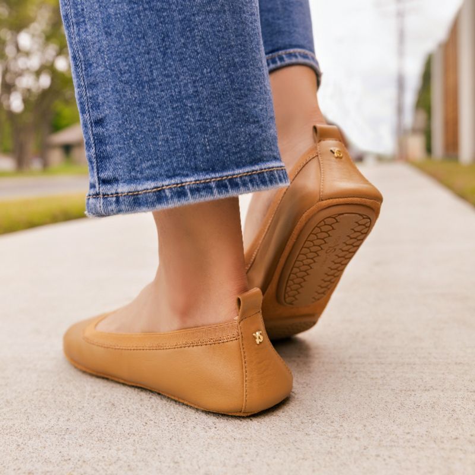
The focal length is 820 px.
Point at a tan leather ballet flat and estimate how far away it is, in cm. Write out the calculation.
Pixel: (190, 361)
Opposite edges: (64, 349), (290, 372)
Apparent span = √((290 - 64)² + (372 - 349)²) = 227 px
Physical span ≈ 19.2 cm
Distance from the camera = focal length × physical span / apparent span = 820 × 19.2 / 227 = 69.4 cm
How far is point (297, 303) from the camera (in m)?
0.788
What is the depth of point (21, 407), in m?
0.724
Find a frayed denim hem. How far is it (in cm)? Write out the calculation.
Pixel: (186, 193)
Opposite edges: (86, 209), (287, 175)
Apparent span = √((287 - 86)² + (209 - 175)²) = 204 px
Physical span ≈ 15.9 cm
Distance from the camera = focal length × physical span / apparent span = 820 × 15.9 / 204 = 63.9 cm
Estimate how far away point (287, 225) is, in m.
0.738
